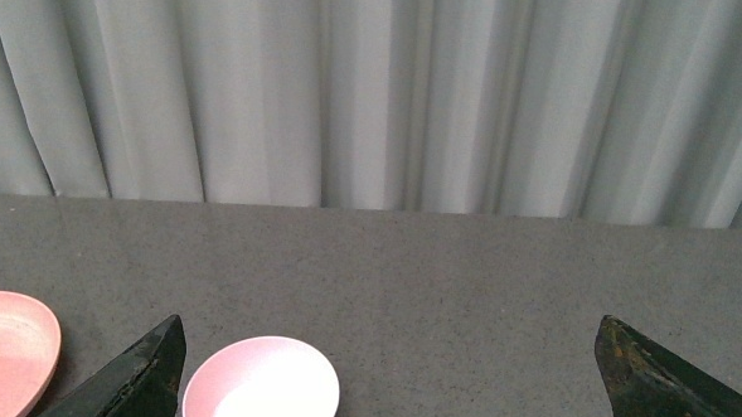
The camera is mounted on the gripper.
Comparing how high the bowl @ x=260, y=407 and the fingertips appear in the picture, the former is lower.
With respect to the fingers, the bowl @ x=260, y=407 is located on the left.
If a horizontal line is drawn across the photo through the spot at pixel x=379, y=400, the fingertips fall above it.
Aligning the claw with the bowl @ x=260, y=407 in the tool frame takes 3 in left and 11 in down.
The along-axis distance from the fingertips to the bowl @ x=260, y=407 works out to 8 in.
